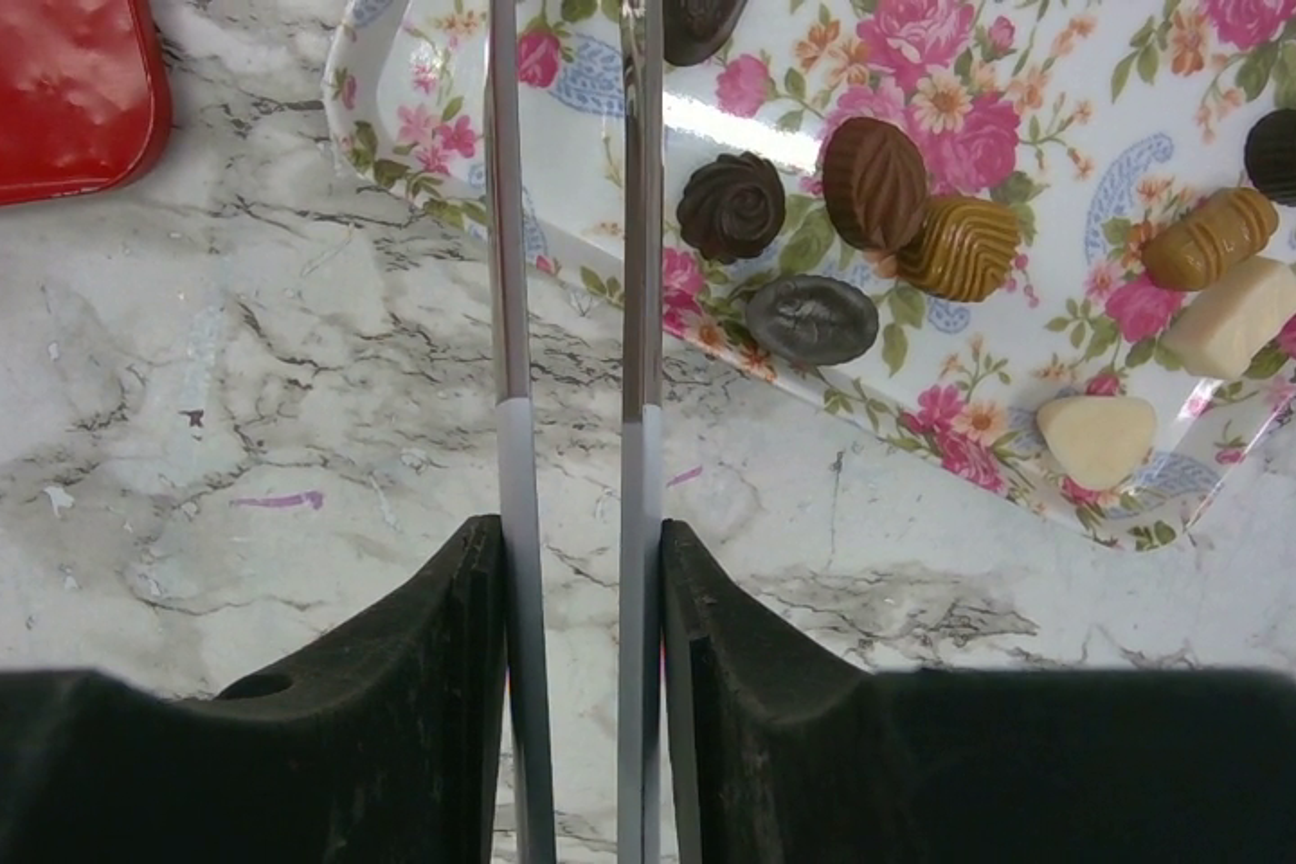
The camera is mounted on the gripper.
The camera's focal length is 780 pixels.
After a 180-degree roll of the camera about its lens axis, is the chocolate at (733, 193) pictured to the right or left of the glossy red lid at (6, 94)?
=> left
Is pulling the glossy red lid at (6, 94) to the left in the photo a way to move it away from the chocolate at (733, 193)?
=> yes
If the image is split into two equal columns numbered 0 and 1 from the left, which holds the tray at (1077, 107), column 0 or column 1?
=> column 1
